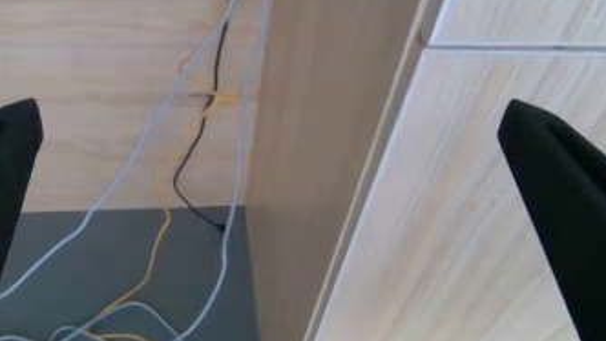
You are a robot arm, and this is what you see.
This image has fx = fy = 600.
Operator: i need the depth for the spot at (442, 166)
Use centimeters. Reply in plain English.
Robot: About 50.0 centimetres from the camera.
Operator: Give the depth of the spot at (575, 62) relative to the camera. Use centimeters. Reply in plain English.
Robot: That's 43.4 centimetres.
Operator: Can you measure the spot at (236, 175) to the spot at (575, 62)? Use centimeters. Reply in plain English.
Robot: I'd say 84.5 centimetres.
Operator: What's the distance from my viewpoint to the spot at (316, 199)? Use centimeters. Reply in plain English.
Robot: 66.3 centimetres.
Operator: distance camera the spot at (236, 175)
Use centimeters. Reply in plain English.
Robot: About 121.3 centimetres from the camera.
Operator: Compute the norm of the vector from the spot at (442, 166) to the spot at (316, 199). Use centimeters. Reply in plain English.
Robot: approx 19.3 centimetres
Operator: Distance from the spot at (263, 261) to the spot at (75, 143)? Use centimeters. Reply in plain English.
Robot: About 40.7 centimetres.
